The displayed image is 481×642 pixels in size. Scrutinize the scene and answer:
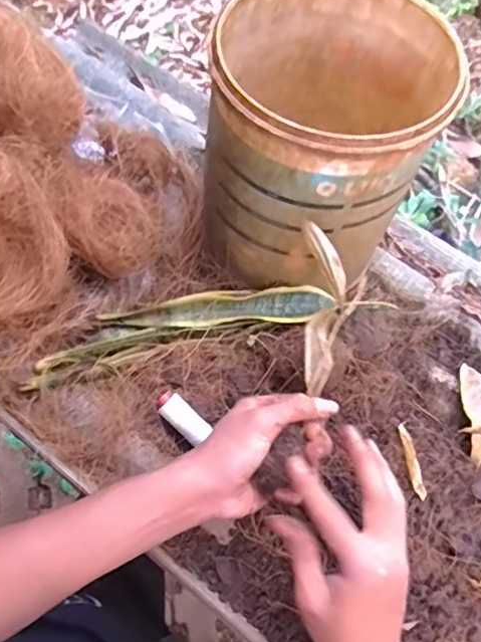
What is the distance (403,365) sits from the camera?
523mm

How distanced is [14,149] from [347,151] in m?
0.250

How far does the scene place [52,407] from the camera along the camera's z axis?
1.486ft

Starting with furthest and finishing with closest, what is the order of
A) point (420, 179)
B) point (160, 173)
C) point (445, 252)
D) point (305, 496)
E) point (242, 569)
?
point (420, 179) → point (445, 252) → point (160, 173) → point (242, 569) → point (305, 496)

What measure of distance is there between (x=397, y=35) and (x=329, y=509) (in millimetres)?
379

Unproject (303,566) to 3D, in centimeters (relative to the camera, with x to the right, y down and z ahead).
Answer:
(4.0, 15.6, 34.3)

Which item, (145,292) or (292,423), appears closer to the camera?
(292,423)

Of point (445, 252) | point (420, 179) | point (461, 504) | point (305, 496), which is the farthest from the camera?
point (420, 179)

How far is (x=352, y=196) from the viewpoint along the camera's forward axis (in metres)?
0.436

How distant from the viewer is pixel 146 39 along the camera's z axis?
87.68 inches

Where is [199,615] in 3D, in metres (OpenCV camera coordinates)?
(-0.077, 0.560, 0.999)

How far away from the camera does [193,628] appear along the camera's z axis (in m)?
0.991

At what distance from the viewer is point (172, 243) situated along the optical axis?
1.695 feet

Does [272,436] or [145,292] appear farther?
[145,292]

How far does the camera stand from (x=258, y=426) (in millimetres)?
376

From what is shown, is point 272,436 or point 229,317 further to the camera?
point 229,317

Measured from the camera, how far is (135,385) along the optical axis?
464 mm

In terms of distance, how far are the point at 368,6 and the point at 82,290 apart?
32.1cm

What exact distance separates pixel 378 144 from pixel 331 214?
2.51 inches

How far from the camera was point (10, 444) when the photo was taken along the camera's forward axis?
3.690 ft

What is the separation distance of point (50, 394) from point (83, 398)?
0.027 meters

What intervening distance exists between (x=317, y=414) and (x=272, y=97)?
328 mm

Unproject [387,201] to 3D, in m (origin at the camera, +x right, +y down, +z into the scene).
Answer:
(0.110, -0.087, 0.462)
